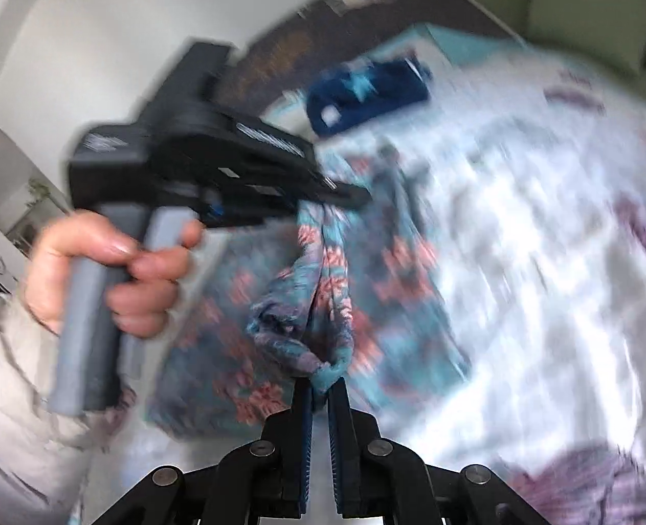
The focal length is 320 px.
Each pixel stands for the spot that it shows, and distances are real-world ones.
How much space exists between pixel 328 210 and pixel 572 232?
153 mm

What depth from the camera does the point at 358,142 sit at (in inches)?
16.67

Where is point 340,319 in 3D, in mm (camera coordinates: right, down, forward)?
(9, 27, 151)

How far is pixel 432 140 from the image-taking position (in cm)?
30.6

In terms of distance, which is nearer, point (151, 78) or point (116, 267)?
point (116, 267)

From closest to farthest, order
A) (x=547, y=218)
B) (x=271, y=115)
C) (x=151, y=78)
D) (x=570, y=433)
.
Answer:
1. (x=570, y=433)
2. (x=547, y=218)
3. (x=271, y=115)
4. (x=151, y=78)

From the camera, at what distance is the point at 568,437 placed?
7.9 centimetres

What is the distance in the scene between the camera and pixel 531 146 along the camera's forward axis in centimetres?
22.0

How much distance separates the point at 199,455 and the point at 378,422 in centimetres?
13.7

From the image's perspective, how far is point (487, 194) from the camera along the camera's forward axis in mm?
197

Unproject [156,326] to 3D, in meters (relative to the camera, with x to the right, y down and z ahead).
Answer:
(-0.078, 0.028, 0.131)

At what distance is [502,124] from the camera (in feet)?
0.904

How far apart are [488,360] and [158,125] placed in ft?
0.579

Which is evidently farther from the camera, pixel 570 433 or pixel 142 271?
pixel 142 271

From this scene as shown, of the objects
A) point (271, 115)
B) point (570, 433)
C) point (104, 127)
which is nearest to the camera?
point (570, 433)

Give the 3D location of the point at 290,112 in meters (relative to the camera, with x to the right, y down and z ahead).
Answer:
(-0.100, -0.476, 0.914)

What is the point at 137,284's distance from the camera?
12.3 cm

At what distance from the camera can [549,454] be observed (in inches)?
3.14

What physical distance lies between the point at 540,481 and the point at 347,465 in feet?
0.267

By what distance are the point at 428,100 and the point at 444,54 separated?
530 mm

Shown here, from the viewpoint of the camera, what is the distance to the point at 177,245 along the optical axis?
13.9 centimetres

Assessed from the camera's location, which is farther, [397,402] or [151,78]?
[151,78]

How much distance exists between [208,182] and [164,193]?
0.022m
